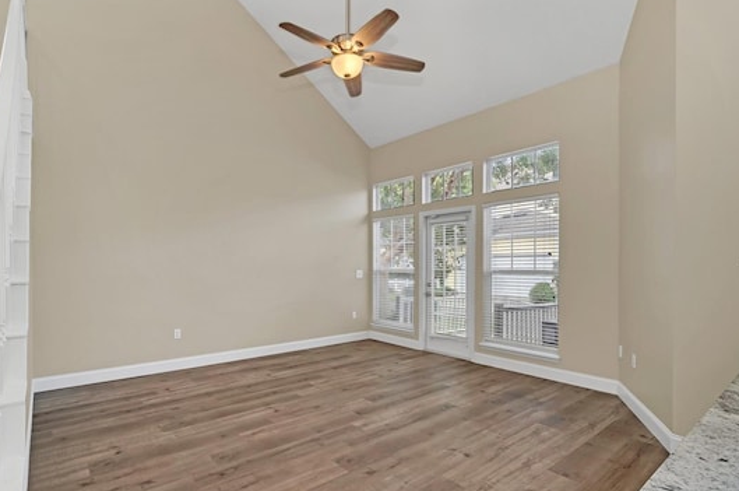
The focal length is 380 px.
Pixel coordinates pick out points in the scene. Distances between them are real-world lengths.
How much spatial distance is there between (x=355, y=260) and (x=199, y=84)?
3549mm

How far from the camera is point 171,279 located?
464 centimetres

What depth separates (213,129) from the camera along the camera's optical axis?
5100 mm

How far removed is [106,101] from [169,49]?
41.8 inches

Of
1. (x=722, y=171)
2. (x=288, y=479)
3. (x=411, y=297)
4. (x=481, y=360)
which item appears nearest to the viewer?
(x=288, y=479)

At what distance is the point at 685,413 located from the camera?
2.87 m

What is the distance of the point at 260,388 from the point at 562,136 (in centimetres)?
440

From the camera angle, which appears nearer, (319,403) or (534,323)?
(319,403)

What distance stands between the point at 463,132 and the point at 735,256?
133 inches

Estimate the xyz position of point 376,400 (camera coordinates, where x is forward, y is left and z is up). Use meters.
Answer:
(3.76, -0.06, -1.54)

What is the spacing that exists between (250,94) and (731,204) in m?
5.32

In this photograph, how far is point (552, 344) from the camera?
463 cm

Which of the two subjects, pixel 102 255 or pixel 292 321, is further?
pixel 292 321

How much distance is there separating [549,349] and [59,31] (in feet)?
21.5

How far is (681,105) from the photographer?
298cm

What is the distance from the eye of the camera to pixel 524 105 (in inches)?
195

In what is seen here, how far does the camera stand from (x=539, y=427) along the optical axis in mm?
3247

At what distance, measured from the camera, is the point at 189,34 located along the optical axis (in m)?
4.96

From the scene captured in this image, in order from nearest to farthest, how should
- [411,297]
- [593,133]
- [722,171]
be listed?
1. [722,171]
2. [593,133]
3. [411,297]

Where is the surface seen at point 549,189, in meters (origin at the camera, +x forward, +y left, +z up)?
(4.69, -2.08, 0.64)

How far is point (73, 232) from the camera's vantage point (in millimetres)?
3994

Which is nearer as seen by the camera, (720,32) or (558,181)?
(720,32)

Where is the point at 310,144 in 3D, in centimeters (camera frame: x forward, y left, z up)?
(616, 96, 159)
